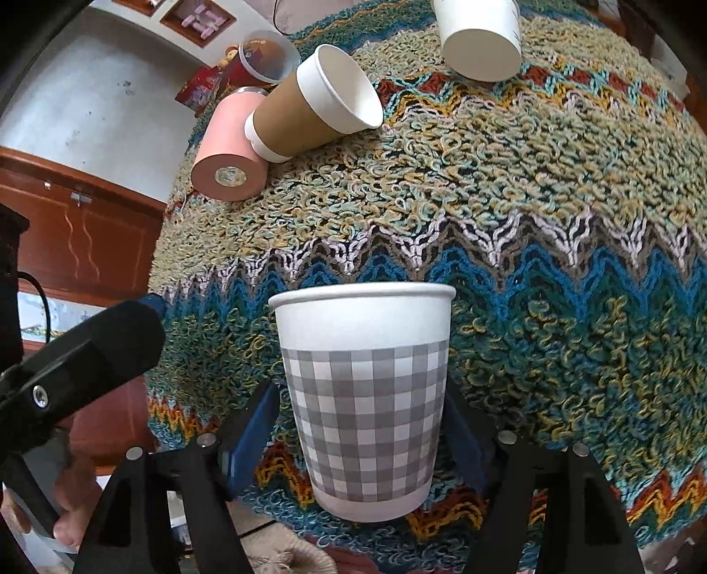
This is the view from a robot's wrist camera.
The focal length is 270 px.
[request] Is the brown-sleeved cup out past 6 centimetres from the camera? Yes or no?
[reply] Yes.
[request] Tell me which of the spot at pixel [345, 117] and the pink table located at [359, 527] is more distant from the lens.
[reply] I can't find the pink table in this picture.
[request] Locate a pink cup and estimate the distance from the camera (centimeters).
[reply] [230, 149], 15 centimetres
